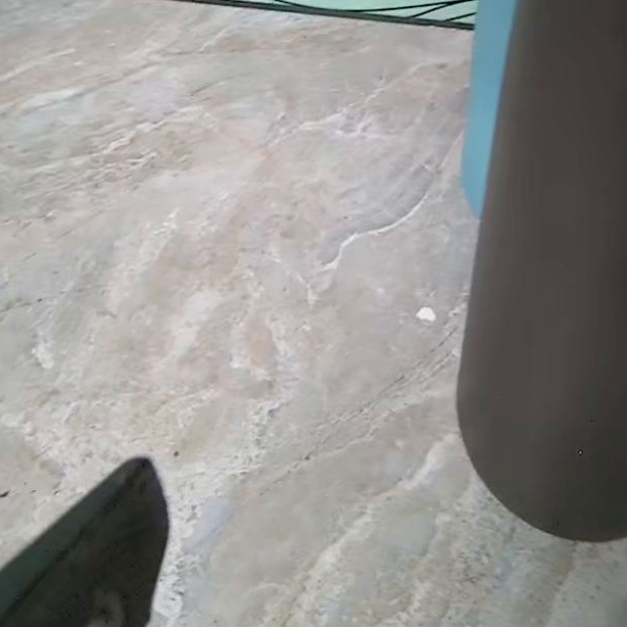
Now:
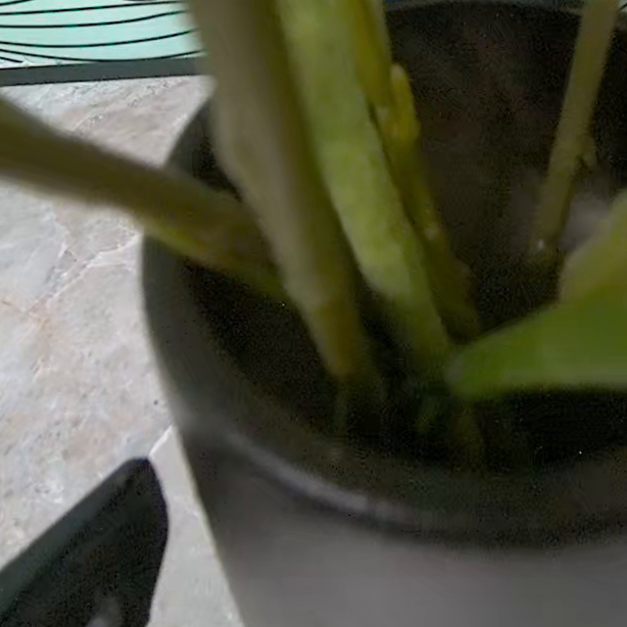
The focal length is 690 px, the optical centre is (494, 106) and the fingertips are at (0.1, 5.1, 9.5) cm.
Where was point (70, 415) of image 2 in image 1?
[285, 213]
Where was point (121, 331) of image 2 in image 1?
[320, 171]
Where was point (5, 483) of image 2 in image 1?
[241, 243]
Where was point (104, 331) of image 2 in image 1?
[309, 168]
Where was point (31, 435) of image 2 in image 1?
[258, 219]
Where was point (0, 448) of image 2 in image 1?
[238, 223]
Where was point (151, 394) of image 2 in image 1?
[343, 211]
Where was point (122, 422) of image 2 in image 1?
[321, 224]
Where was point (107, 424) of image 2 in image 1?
[311, 223]
